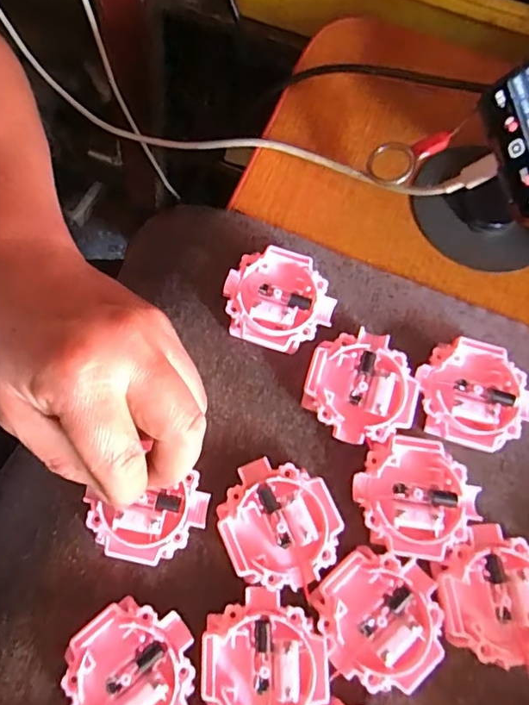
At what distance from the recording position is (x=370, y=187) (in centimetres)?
31.6

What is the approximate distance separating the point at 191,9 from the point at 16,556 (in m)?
0.427

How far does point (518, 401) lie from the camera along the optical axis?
0.279 metres

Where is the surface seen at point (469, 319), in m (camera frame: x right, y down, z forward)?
(0.104, -0.020, 0.304)

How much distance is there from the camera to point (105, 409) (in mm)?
183

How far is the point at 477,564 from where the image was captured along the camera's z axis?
0.255 metres

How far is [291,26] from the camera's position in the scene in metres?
0.412

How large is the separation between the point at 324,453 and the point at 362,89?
0.221m

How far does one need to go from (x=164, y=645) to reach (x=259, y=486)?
78 millimetres

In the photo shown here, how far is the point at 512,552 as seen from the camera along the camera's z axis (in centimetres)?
26.0

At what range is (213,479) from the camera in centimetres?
25.2

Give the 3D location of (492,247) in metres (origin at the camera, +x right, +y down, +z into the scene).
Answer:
(0.126, -0.064, 0.333)

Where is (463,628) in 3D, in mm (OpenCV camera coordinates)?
(79, 117, 248)

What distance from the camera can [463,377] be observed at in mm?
279

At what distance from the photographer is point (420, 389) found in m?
0.274
